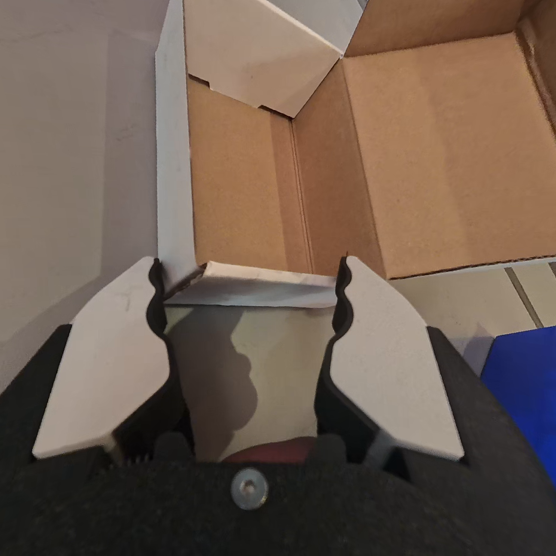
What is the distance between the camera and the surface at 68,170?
I'd estimate 5.1 inches.
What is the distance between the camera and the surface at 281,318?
I'd estimate 7.2 inches.
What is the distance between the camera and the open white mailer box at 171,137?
I'd estimate 5.4 inches.
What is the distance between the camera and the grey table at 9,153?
I'd estimate 4.7 inches.
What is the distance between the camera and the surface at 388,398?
I'd estimate 2.8 inches.
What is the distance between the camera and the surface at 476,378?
I'd estimate 3.0 inches.
